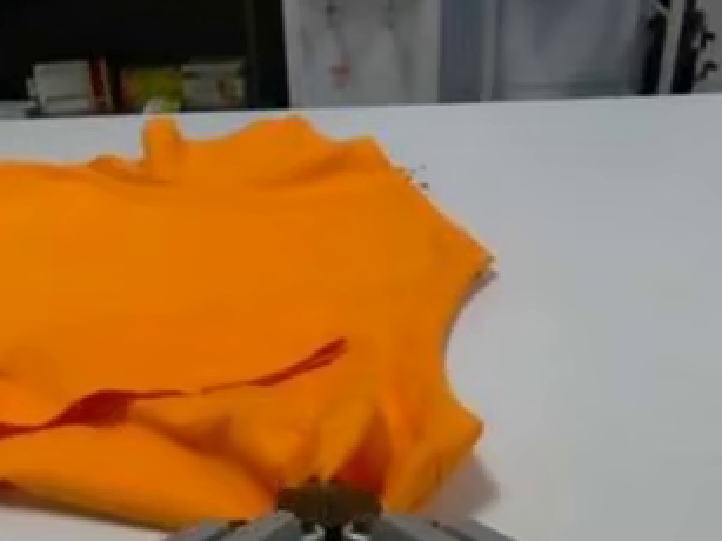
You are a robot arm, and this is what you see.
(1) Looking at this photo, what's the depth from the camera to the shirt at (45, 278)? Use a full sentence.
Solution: From where the picture was taken, the shirt at (45, 278) is about 38.3 centimeters away.
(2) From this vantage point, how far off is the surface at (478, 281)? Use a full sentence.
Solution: The scene depth at the surface at (478, 281) is 37.0 centimeters.
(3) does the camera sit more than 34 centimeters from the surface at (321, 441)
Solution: no
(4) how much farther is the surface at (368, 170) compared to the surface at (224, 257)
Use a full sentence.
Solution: The difference in camera distance, the surface at (368, 170) minus the surface at (224, 257), is 8.3 centimeters.
